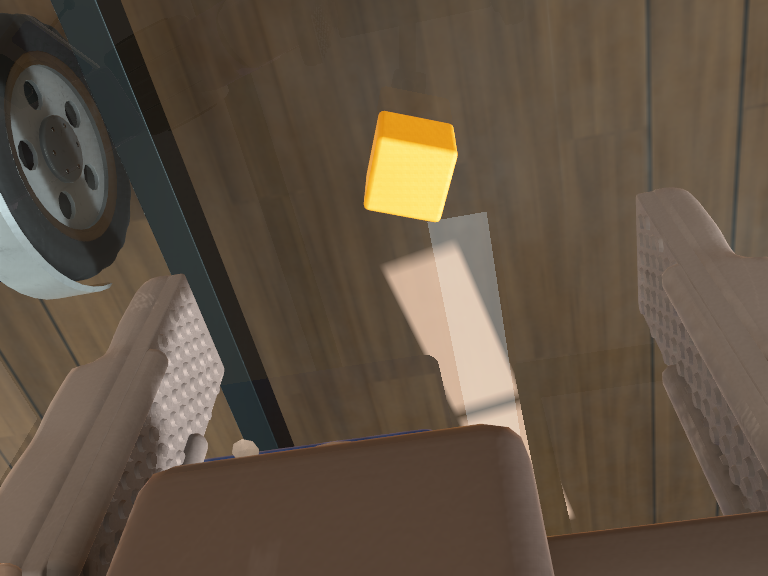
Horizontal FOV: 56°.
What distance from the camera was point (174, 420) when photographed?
139mm

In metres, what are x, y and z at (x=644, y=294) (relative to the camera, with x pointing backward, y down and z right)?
(-0.148, 0.001, 0.053)

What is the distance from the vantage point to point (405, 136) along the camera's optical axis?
9.68 inches

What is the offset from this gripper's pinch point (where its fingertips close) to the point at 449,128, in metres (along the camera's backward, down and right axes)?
(-0.102, -0.057, 0.017)

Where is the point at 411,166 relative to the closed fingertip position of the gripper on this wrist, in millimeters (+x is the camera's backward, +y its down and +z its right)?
(-88, -41, 3)

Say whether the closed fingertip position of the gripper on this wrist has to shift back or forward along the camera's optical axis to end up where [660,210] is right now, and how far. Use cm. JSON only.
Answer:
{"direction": "back", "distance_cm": 2.1}

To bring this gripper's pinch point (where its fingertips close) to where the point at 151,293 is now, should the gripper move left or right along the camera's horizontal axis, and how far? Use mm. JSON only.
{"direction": "left", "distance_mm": 54}

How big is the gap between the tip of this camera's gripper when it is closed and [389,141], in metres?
0.097

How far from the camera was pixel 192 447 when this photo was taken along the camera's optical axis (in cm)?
14.3

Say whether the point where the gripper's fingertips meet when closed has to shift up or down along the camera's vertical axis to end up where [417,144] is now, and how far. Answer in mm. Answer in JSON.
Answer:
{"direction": "up", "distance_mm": 48}

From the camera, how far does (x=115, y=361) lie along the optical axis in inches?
5.15

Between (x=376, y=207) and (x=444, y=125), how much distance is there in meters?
0.040

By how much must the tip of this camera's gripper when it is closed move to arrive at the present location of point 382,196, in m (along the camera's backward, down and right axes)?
(-0.094, -0.032, -0.007)

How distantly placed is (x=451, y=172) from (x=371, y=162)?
2.8 cm

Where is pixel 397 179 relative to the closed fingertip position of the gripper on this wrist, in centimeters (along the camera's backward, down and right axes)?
(-9.1, -3.7, -0.2)

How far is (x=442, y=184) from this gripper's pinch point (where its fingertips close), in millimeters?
99

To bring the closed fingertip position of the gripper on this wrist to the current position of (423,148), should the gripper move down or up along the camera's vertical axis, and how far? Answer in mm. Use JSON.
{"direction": "up", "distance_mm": 47}

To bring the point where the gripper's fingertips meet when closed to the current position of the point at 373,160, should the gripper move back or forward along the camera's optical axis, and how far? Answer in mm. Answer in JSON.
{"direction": "forward", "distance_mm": 88}

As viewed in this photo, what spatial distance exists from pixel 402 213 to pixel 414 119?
0.115 ft

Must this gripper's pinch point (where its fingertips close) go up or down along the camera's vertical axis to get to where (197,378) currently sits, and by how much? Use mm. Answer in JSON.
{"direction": "down", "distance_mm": 19}
